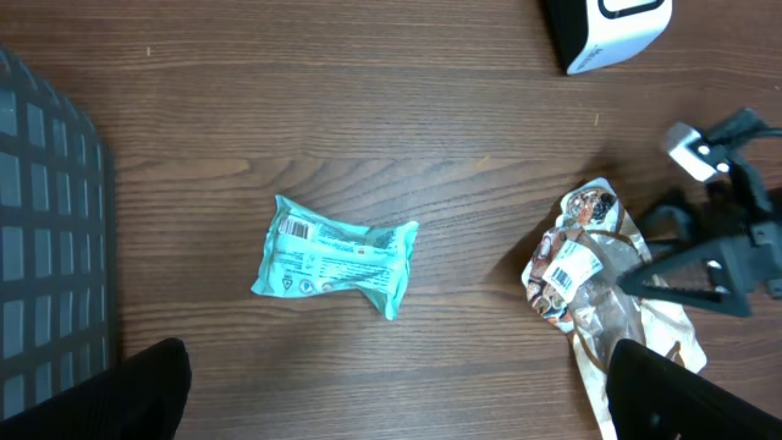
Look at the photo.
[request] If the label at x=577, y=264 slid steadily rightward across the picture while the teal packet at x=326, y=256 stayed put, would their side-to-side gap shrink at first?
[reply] no
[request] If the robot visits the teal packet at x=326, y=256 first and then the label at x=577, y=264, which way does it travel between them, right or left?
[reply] right
